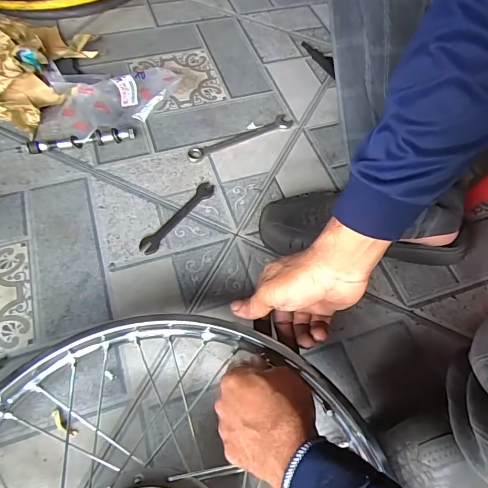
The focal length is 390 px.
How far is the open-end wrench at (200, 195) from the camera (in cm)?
56.3
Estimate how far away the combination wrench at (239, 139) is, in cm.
64.7
